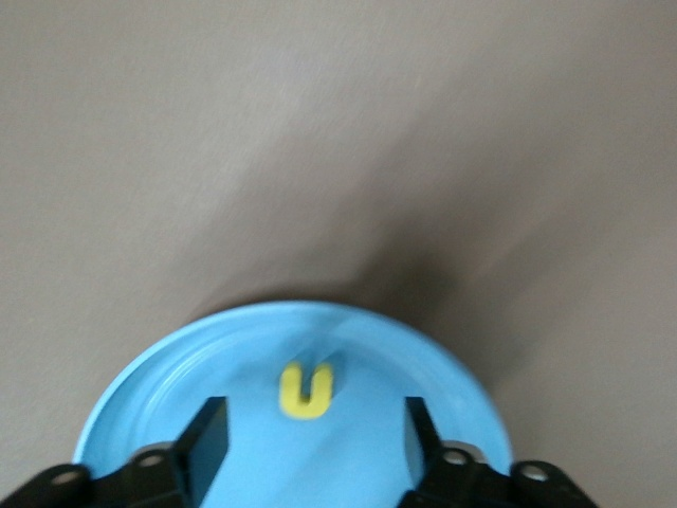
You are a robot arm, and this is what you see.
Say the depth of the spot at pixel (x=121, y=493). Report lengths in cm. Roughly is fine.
10
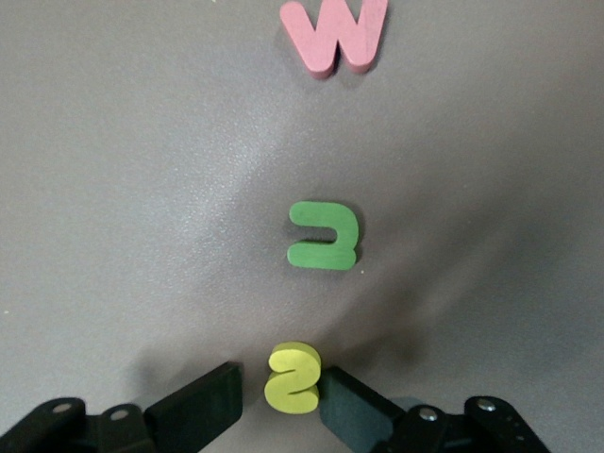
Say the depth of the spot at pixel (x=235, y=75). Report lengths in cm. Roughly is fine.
13
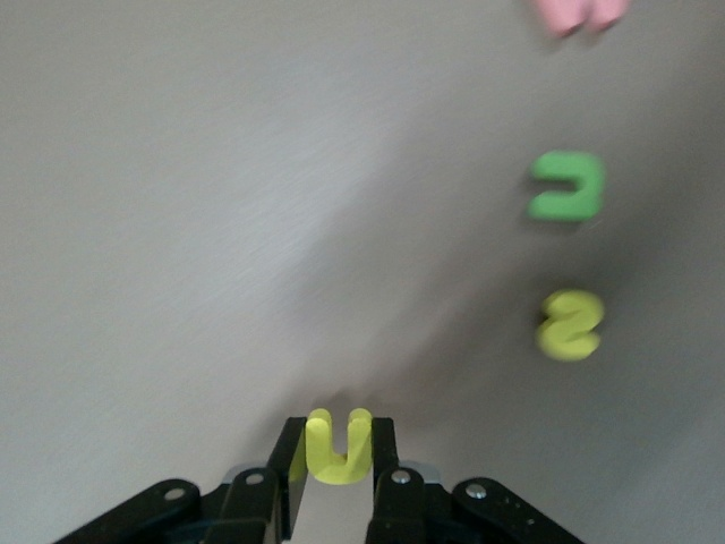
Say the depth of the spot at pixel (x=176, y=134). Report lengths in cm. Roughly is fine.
17
